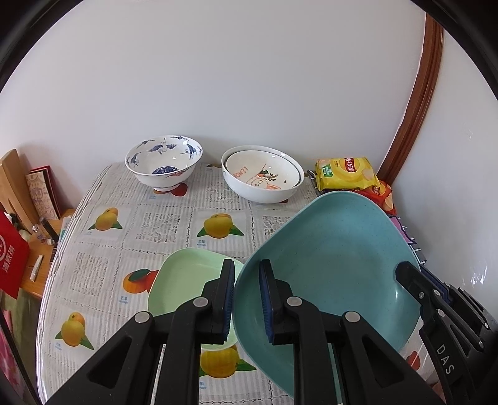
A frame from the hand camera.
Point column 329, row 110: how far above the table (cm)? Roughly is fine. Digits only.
21
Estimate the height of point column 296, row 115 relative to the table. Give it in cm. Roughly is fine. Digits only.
17
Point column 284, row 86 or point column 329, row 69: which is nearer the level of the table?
point column 284, row 86
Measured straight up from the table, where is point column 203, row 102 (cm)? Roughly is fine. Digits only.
17
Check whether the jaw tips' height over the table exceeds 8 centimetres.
Yes
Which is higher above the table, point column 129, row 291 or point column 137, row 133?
point column 137, row 133
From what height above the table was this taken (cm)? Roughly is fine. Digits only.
29
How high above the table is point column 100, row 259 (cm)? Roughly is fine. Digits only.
0
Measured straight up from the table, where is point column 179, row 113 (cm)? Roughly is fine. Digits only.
14
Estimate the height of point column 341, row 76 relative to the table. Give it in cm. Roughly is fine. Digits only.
32
